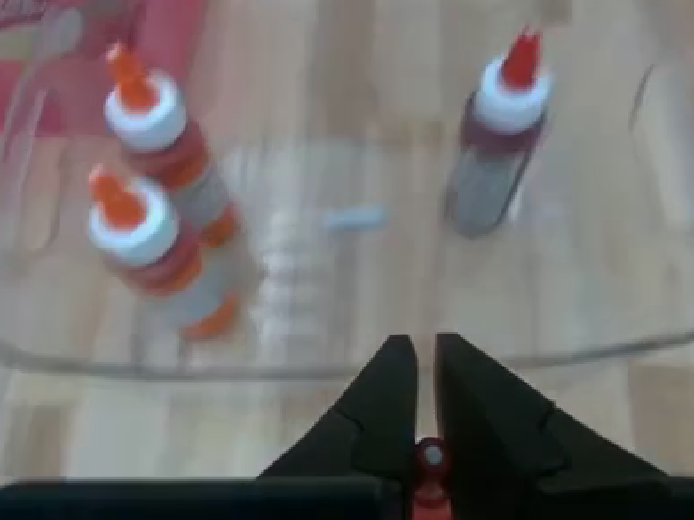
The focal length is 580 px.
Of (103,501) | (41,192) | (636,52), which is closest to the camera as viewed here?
(103,501)

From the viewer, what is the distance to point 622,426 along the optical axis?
0.264 m

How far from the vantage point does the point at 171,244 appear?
21.4cm

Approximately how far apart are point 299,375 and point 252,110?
16.5 cm

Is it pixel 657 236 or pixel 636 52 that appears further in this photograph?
pixel 636 52

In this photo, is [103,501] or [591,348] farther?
[591,348]

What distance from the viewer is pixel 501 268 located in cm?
30.0

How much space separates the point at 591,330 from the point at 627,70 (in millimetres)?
179

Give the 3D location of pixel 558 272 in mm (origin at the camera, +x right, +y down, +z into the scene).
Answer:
(111, 7, 298)

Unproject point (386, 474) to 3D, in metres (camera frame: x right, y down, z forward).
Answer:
(0.004, 0.022, 0.058)

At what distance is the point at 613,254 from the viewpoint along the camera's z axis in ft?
0.987

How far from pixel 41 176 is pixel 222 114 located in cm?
10.8

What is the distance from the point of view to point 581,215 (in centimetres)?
31.2

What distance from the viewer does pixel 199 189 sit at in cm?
26.1

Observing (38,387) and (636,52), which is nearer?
(38,387)

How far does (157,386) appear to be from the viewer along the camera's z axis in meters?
0.282

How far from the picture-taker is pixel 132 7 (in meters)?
0.371

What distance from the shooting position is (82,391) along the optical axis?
282mm

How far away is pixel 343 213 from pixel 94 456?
0.170 m

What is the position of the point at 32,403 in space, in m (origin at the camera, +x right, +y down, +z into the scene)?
(-0.150, 0.069, 0.281)

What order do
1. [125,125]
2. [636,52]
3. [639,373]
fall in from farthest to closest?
[636,52] → [639,373] → [125,125]

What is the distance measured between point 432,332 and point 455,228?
0.061 meters

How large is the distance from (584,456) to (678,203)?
0.304m
